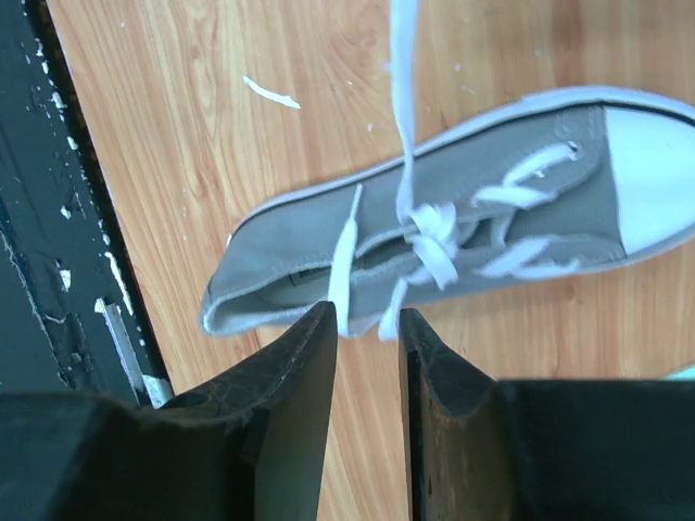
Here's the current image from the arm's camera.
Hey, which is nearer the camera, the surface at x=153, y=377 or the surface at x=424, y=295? The surface at x=424, y=295.
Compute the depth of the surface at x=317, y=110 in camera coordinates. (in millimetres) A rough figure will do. 253 millimeters.
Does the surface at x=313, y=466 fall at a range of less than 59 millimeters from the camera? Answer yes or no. No.
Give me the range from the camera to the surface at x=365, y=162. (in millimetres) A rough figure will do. 258 millimeters.
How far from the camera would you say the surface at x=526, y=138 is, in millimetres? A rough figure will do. 207 millimeters.
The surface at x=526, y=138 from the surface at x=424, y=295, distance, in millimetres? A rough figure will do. 86 millimeters.
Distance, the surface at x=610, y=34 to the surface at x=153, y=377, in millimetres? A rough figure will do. 340 millimeters.
